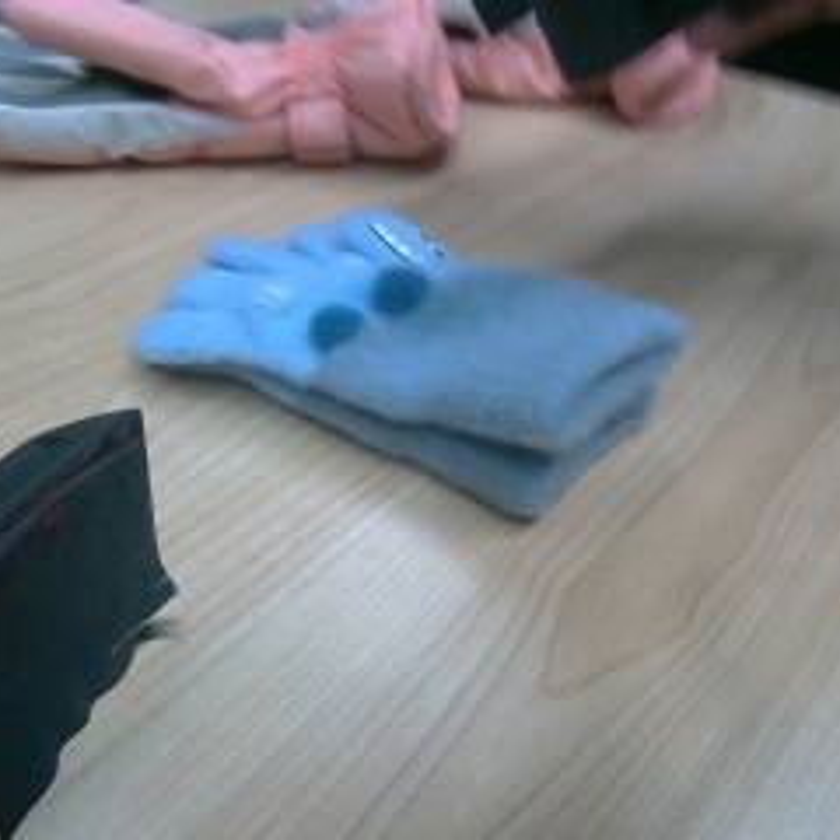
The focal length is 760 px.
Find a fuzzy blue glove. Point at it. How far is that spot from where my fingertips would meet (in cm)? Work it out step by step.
Where the fingertips would meet: pixel (498, 471), depth ≈ 11.4 cm
Fuzzy blue glove: pixel (481, 365), depth ≈ 16.8 cm
Forward = object depth − fingertip depth = 16.8 − 11.4 = 5.4 cm
Right of the fingertips ≈ 0.1 cm
Down from the fingertips ≈ -2.0 cm
Total distance = √(forward² + right² + down²) = √(5.4² + 0.1² + (-2.0)²) = 5.8 cm
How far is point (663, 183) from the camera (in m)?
0.30
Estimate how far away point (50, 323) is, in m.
0.22
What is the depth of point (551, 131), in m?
0.34
